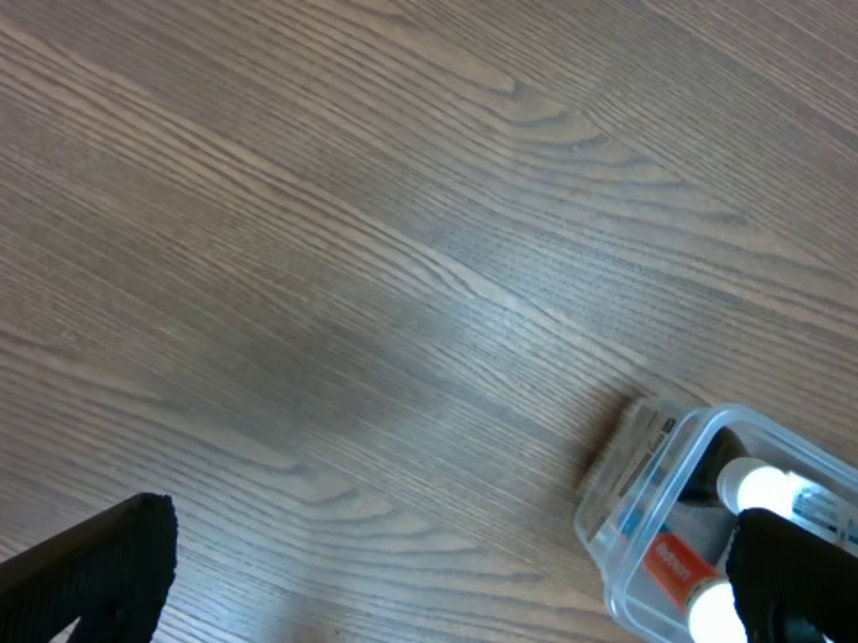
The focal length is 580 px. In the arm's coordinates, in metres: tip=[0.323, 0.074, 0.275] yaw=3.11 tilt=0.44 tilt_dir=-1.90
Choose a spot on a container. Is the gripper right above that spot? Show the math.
Container: at (637, 475)
Going straight down, the gripper lands at: (390, 358)
Offset right in the picture ~ 0.143 m
Offset up in the picture ~ -0.065 m
Picture right, in the arm's axes = (cos(yaw), sin(yaw)) = (cos(3.11), sin(3.11)) = (-1.000, 0.032)
Picture up, in the arm's axes = (-sin(yaw), cos(yaw)) = (-0.032, -1.000)
Move = offset right * picture right + offset up * picture up = 0.143 * (-1.000, 0.032) + (-0.065) * (-0.032, -1.000) = (-0.141, 0.070) m
Target = tip + move = (0.323, 0.074) + (-0.141, 0.070) = (0.182, 0.144) m
Distance to move = sqrt((-0.141)**2 + 0.070**2) = 0.157 m
Lined up (within 0.02 m)? 0.157 >= 0.02, so no
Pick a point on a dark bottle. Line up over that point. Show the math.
Dark bottle: at (724, 449)
Going straight down, the gripper lands at: (390, 358)
Offset right in the picture ~ 0.183 m
Offset up in the picture ~ -0.043 m
Picture right, in the arm's axes = (cos(yaw), sin(yaw)) = (cos(3.11), sin(3.11)) = (-1.000, 0.032)
Picture up, in the arm's axes = (-sin(yaw), cos(yaw)) = (-0.032, -1.000)
Move = offset right * picture right + offset up * picture up = 0.183 * (-1.000, 0.032) + (-0.043) * (-0.032, -1.000) = (-0.182, 0.049) m
Target = tip + move = (0.323, 0.074) + (-0.182, 0.049) = (0.141, 0.123) m
Distance to move = sqrt((-0.182)**2 + 0.049**2) = 0.188 m
Lined up before the move (within 0.02 m)? 0.188 >= 0.02, so no
